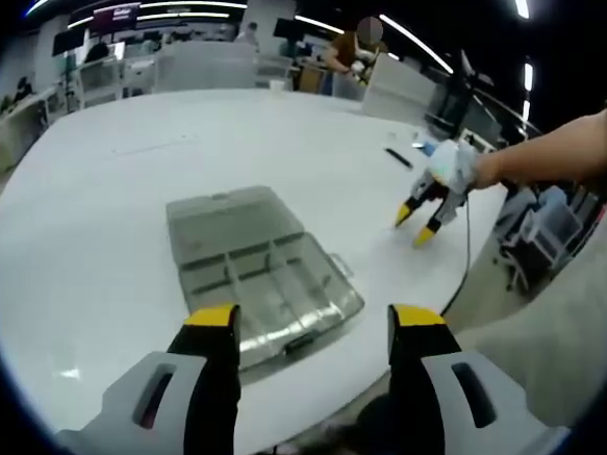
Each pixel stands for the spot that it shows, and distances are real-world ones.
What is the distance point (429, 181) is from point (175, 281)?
1.352 feet

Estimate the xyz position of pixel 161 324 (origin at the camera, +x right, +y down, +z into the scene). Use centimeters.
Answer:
(-15.5, 10.9, 19.0)

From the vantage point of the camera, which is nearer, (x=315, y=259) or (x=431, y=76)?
(x=315, y=259)

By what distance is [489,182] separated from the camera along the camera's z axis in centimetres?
26.6

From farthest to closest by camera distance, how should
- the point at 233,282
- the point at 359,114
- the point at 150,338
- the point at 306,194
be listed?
the point at 359,114
the point at 306,194
the point at 233,282
the point at 150,338

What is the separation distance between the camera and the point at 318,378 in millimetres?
194

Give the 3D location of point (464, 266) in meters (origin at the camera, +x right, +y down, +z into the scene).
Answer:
(0.336, 0.087, 0.370)

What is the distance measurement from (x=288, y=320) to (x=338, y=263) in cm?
11.4

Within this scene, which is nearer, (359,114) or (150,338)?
(150,338)

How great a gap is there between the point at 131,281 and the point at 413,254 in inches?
17.23

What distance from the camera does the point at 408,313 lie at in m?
0.09

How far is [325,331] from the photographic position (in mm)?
194

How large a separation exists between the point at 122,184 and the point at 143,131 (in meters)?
0.26

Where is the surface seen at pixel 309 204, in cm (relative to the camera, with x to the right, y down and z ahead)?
(1.1, -4.1, 39.1)

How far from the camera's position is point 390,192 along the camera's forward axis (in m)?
0.49

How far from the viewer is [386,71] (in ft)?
2.92

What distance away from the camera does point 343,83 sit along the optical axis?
127.9cm

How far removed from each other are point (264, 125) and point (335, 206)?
381 mm

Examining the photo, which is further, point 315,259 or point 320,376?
point 315,259

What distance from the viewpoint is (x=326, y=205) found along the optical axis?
1.311ft

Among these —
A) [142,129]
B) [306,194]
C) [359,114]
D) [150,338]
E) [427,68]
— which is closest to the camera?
[150,338]

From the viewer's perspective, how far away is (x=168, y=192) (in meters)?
0.33

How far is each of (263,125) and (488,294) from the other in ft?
7.08
